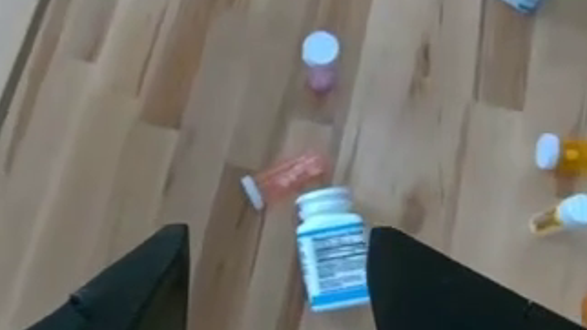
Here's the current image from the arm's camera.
[INFO] more distant of the spot at pixel [15, 99] / the spot at pixel [438, 329]: the spot at pixel [15, 99]
[INFO] est. distance the spot at pixel [245, 106] to the spot at pixel [369, 325]: 7.8 inches
[INFO] camera range to the spot at pixel [434, 44]: 19.6 inches
[INFO] est. distance the spot at pixel [438, 329] to the spot at pixel [562, 241]: 16.2 inches
[INFO] estimated depth of the spot at pixel [369, 325]: 17.3 inches
[INFO] the spot at pixel [166, 195] / the spot at pixel [15, 99] distance: 6.6 inches
